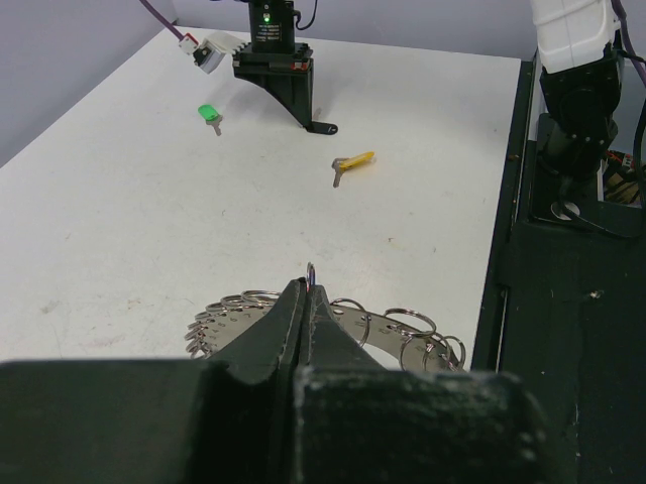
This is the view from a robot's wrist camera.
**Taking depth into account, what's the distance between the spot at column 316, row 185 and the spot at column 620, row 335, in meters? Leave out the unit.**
0.357

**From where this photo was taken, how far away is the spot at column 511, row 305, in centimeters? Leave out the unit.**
39.0

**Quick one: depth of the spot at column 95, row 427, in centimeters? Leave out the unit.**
3.0

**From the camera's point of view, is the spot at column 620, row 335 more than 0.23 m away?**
yep

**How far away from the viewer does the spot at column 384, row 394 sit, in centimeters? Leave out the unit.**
3.2

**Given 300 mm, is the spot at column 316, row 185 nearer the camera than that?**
nope

